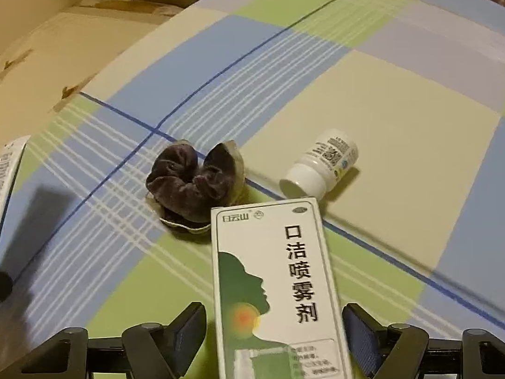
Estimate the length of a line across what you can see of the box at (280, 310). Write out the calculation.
True span: about 5.4 cm
Endpoints: (215, 318), (338, 304)
Span in pixels = sqrt((338 - 215)^2 + (318 - 304)^2) = 124 px
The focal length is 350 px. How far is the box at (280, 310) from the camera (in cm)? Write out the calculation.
Distance = focal length * true span / span in pixels = 350 * 5.4 / 124 = 15.2 cm
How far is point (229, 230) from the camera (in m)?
0.170
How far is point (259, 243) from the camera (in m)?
0.165
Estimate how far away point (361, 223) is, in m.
0.198
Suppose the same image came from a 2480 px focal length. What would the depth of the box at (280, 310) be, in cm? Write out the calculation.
Distance = focal length * true span / span in pixels = 2480 * 5.4 / 124 = 108.0 cm
